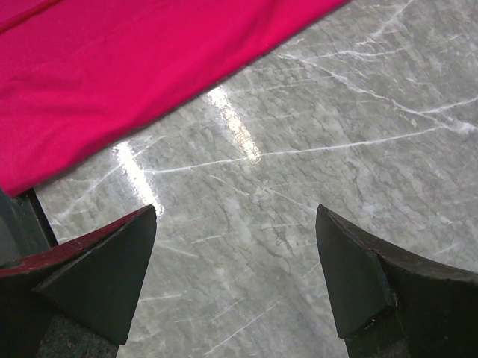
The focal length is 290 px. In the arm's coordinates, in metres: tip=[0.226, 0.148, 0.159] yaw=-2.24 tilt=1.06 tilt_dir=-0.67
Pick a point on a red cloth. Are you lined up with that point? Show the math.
Red cloth: at (92, 68)
Spot straight below the gripper: (242, 222)
Offset right in the picture ≈ -0.165 m
Offset up in the picture ≈ 0.165 m
Picture right, in the arm's axes = (cos(yaw), sin(yaw)) = (cos(-2.24), sin(-2.24)) = (-0.620, -0.784)
Picture up, in the arm's axes = (-sin(yaw), cos(yaw)) = (0.784, -0.620)
Move = offset right * picture right + offset up * picture up = -0.165 * (-0.620, -0.784) + 0.165 * (0.784, -0.620) = (0.232, 0.027) m
New position = tip + move = (0.226, 0.148) + (0.232, 0.027) = (0.458, 0.175) m
Length of the move = sqrt(0.232^2 + 0.027^2) = 0.234 m
Lined up (within 0.02 m)? 0.234 >= 0.02, so no
